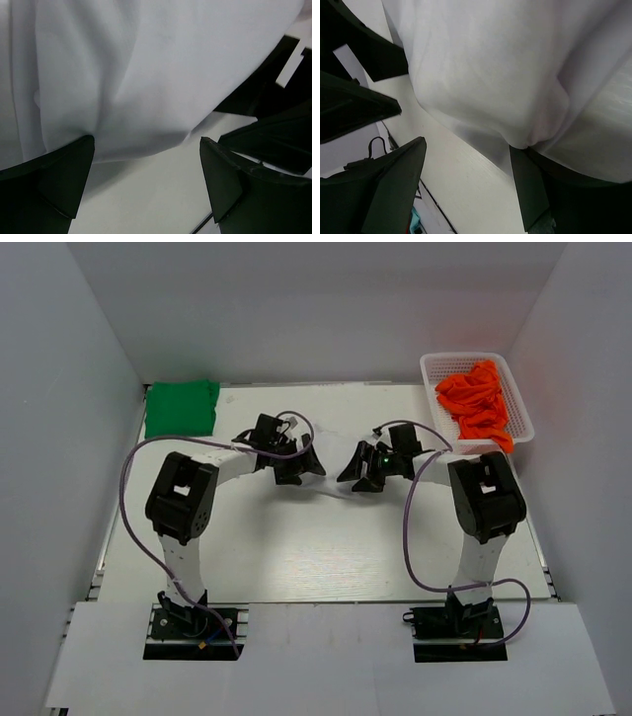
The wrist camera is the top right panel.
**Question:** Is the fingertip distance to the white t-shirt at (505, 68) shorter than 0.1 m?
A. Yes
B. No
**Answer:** A. Yes

